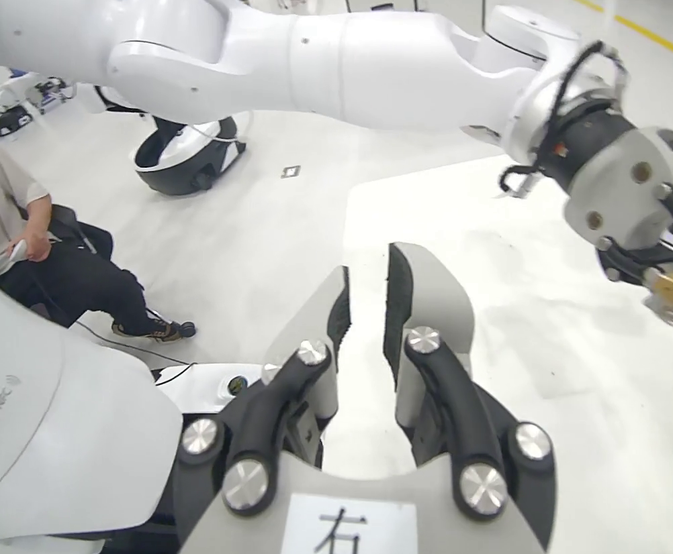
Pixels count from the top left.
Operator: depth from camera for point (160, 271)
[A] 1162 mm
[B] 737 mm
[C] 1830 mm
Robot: C
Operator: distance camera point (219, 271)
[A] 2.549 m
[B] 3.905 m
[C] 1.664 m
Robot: C
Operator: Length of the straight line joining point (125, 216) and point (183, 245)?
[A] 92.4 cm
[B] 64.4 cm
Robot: A
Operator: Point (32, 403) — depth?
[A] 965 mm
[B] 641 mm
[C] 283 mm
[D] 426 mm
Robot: C
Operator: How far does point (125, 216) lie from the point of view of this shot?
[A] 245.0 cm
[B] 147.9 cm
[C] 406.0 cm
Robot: A
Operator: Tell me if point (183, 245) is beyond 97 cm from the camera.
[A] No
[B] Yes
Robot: B
